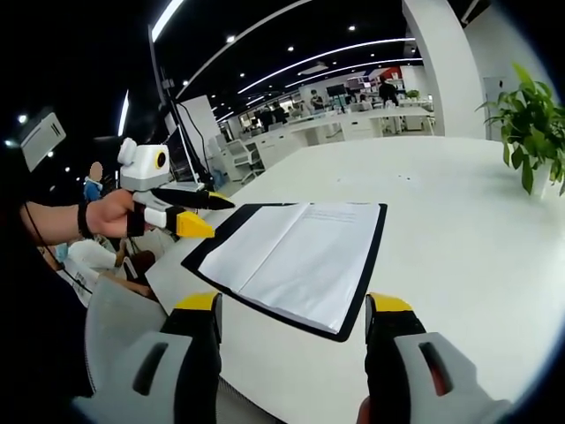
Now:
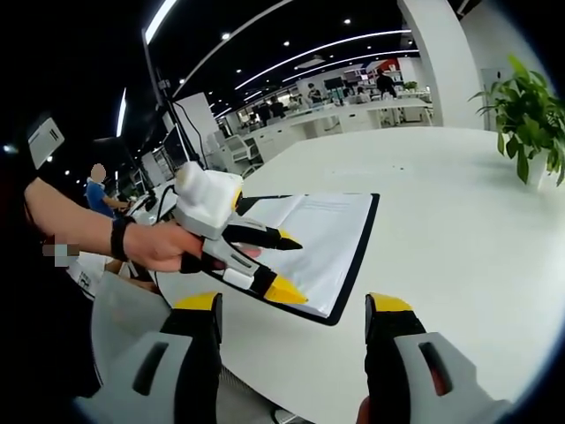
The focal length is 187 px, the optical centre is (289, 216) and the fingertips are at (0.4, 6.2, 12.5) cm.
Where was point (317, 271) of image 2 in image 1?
[326, 285]
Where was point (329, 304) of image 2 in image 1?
[339, 320]
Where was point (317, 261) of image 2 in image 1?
[325, 275]
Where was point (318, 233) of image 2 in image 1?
[325, 245]
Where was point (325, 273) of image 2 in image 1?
[334, 288]
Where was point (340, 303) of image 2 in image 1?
[349, 319]
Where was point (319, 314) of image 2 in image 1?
[328, 329]
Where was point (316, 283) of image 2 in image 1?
[325, 298]
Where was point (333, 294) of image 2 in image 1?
[342, 310]
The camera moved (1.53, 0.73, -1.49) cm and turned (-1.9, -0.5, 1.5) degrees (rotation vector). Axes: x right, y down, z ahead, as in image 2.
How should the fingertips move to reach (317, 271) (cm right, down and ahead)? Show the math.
Same point in image 1: (326, 285)
Lens distortion: small
With the camera's turn undone = (326, 285) rotated by (1.9, 0.5, -1.5) degrees = (329, 277)
Shift in x = 329 - 317 = 12 px
Pixels from centre = 329 - 289 = 40 px
Depth = (focal length · move right - pixels from centre · move ahead) / shift = (187 · 1.53 - 40 · (-1.49)) / 12 = (286.11 - (-59.6)) / 12 = 345.71 / 12 = 28.8 cm
Right of the camera ≈ 4.5 cm
Down from the camera ≈ 8.8 cm
Offset = (right, down, depth) - fingertips = (4.5, 8.8, 28.8) - (0.4, 6.2, 12.5) = (4.1, 2.6, 16.3) cm
Between the fingers? no
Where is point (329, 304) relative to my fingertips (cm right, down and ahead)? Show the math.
Same point in image 1: (339, 320)
Lens distortion: too large to triangulate
Depth by eye ≈ 22.9 cm
Right of the camera ≈ 5.4 cm
Down from the camera ≈ 11.9 cm
Offset = (right, down, depth) - fingertips = (5.4, 11.9, 22.9) - (0.4, 6.2, 12.5) = (5.0, 5.7, 10.4) cm
Between the fingers? no
